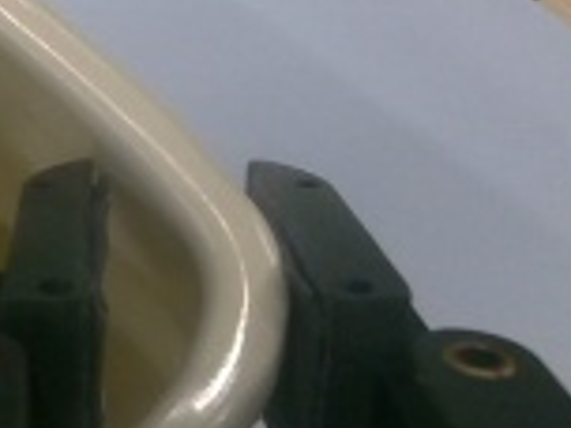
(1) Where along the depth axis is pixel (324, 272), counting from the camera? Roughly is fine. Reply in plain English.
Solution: It's roughly 8 cm from the lens.
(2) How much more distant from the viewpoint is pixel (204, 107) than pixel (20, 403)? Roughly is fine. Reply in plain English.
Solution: Just about 14 cm.
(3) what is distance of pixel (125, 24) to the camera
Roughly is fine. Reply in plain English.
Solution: Estimated at 21 cm.
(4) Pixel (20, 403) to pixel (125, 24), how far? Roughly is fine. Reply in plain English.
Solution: It comes to 16 cm.
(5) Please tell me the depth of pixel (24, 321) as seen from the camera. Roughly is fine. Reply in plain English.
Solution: About 7 cm.
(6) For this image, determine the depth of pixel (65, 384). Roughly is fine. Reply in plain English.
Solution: Roughly 7 cm from the viewpoint.
